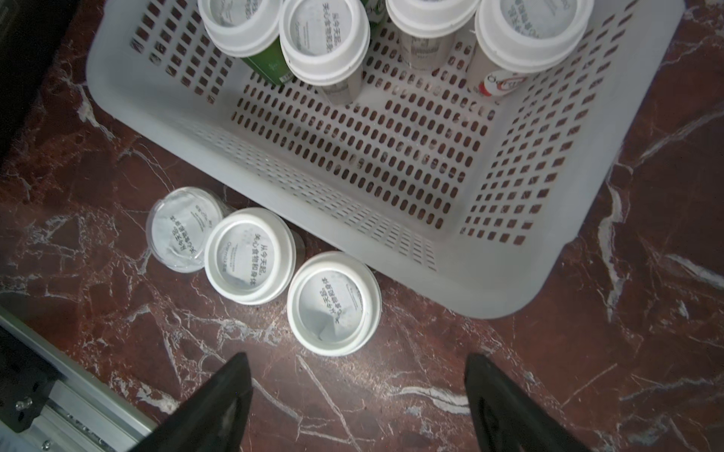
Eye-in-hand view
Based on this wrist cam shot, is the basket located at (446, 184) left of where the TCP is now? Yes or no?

no

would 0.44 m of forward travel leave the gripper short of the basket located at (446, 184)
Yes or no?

no

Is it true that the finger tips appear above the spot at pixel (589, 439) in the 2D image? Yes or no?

yes

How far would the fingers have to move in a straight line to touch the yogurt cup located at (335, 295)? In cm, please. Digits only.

10.5

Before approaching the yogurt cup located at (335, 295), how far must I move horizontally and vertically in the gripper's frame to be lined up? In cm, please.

left: 1.7, down: 4.9

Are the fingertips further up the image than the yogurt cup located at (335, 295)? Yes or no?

no

